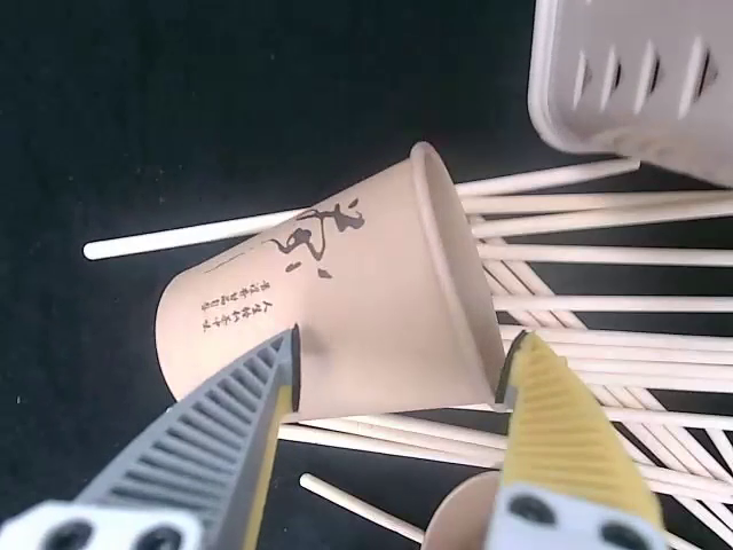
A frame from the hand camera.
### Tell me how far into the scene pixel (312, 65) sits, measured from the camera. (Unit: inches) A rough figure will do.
Roughly 6in from the viewpoint.

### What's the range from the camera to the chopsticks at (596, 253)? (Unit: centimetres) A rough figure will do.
Around 18cm.

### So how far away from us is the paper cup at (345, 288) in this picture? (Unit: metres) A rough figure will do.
About 0.12m from the camera.

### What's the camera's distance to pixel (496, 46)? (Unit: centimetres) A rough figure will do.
The depth is 16cm.

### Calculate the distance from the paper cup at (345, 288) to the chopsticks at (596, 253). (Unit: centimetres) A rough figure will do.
About 11cm.

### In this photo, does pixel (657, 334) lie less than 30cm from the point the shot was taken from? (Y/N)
Y

